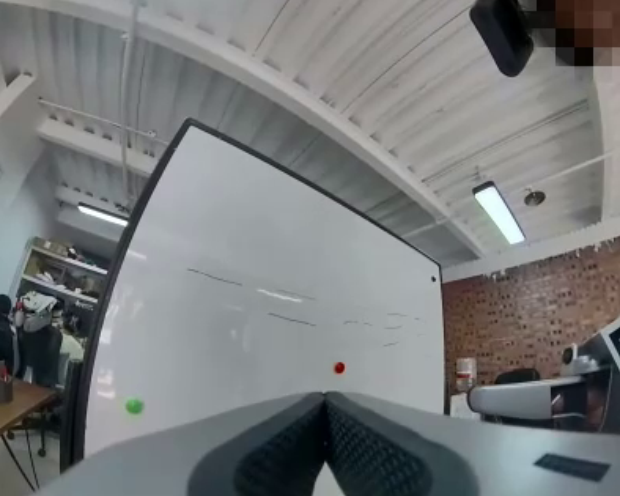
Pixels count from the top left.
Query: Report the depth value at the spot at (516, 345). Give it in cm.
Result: The spot at (516, 345) sits about 252.0 cm away.
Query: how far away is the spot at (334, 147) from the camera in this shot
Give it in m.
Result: The spot at (334, 147) sits about 2.340 m away.
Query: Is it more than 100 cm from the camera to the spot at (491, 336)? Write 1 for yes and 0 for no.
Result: 1
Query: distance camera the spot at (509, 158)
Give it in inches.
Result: It's 77.9 in away.
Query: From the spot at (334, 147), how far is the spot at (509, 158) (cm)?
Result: I get 186.1 cm.
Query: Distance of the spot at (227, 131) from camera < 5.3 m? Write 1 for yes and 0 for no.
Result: 1
